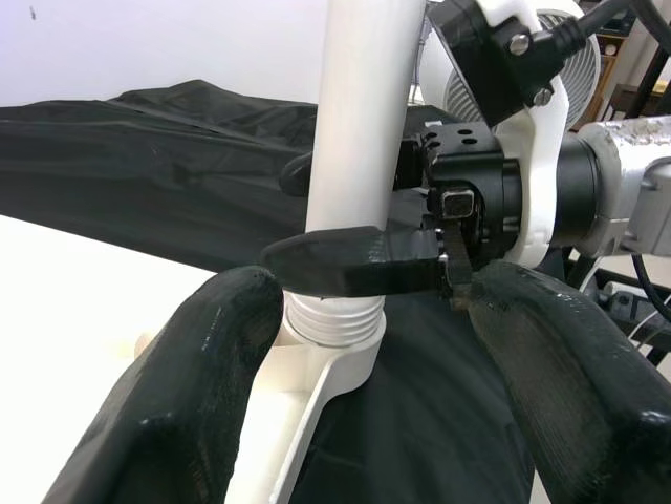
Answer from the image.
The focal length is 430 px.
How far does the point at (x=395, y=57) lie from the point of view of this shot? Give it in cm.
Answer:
15.0 cm.
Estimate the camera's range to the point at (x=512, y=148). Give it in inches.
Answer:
6.0 in.
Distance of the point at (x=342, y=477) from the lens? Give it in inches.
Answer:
8.2 in.
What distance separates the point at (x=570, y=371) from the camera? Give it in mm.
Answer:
64 mm.
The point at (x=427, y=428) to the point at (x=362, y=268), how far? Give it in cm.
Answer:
13.2 cm.
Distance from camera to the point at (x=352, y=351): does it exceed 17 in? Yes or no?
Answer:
No.
